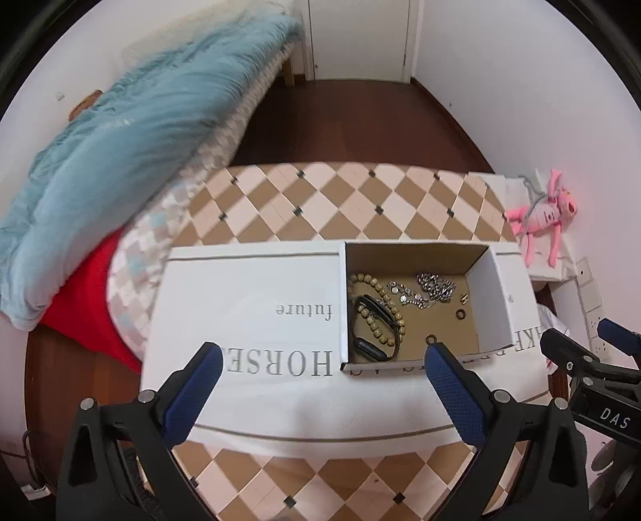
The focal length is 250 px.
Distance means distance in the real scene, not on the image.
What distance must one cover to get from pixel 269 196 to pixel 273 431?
1.089ft

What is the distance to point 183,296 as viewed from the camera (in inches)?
11.81

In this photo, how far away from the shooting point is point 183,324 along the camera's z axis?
0.281 meters

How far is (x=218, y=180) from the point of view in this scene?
403 mm

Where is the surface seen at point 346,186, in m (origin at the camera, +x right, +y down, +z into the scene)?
(0.038, -0.138, 0.377)

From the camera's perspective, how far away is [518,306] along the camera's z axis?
0.887 feet

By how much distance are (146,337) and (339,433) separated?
0.296m

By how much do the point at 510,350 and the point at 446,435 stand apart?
14.0 centimetres

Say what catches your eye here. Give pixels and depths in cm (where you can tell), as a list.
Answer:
- pink plush toy [545, 213]
- white printed cloth [248, 304]: 29.2 cm
- open cardboard box [487, 288]: 24.2 cm
- teal duvet [120, 132]
- black band [370, 346]
- silver chain [434, 288]

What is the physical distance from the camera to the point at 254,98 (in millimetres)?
668

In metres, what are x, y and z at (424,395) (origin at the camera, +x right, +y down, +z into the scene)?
(0.113, 0.137, 0.232)

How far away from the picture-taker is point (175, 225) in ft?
1.191

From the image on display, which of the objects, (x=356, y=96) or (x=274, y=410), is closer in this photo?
(x=274, y=410)

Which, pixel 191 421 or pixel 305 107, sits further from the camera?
pixel 305 107

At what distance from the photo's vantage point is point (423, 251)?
25.3 centimetres

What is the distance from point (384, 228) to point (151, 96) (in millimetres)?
528

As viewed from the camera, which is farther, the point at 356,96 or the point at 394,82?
the point at 394,82

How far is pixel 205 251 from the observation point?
13.04 inches
